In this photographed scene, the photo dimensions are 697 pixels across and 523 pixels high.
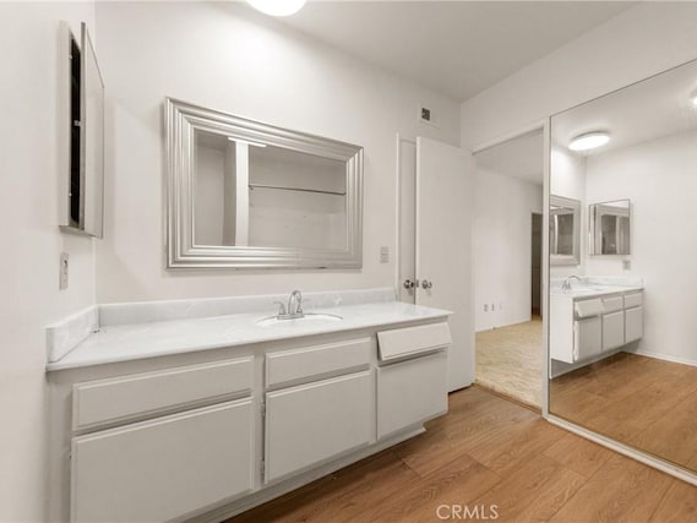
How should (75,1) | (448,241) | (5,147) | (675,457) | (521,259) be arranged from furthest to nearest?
(521,259) → (448,241) → (675,457) → (75,1) → (5,147)

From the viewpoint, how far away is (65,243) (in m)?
1.14

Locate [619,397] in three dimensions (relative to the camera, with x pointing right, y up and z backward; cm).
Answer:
(177, -89, -180)

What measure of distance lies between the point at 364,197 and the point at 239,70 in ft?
3.70

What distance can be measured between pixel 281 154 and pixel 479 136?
183cm

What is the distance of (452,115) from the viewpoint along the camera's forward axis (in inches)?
108

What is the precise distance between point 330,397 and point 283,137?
63.3 inches

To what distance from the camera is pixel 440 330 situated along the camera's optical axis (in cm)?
179

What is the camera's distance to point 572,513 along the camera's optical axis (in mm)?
1274

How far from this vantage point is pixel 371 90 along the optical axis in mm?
2290

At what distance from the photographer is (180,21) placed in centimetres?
167

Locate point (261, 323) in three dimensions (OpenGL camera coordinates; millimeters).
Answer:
(-479, -350, -1650)

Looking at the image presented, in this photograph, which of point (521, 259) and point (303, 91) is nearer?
point (303, 91)

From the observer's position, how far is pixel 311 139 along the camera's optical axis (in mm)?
2027

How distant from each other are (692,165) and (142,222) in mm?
2942

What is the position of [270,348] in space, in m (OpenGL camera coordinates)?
(-0.35, -0.39, -1.32)

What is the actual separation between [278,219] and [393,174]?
3.41 feet

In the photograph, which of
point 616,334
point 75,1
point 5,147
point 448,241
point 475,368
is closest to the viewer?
point 5,147

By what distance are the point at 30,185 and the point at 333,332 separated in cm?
117

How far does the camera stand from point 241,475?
4.12ft

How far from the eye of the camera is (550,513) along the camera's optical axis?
4.21 feet

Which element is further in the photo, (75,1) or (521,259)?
(521,259)

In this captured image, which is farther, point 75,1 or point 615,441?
point 615,441
